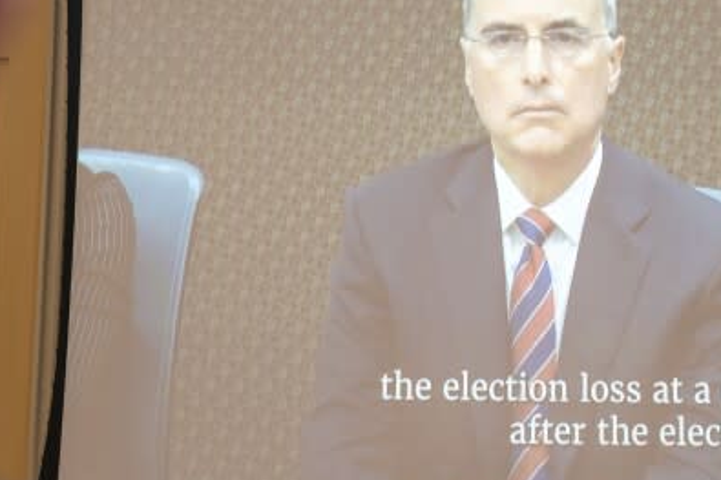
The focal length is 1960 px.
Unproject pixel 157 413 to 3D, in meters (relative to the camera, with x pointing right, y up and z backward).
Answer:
(-0.71, -0.61, -6.97)

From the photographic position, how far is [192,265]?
7103mm

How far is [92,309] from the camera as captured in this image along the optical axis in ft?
23.3

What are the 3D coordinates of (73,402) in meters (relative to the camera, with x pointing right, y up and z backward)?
(-1.01, -0.57, -7.01)

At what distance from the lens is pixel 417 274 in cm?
701

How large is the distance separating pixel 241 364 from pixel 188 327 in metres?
0.24

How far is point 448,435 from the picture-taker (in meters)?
6.81

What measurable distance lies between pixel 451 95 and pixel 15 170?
1864mm

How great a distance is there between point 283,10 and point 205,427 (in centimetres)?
156

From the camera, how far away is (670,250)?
6.98 meters

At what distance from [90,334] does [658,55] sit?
2.29 meters

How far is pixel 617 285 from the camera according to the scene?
6.91 metres

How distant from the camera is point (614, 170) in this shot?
279 inches

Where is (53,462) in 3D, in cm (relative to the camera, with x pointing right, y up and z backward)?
(-107, -78, -696)

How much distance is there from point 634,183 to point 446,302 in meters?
0.82

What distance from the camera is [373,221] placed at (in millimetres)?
7111

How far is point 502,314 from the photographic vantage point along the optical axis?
271 inches

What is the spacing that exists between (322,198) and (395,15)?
73 cm
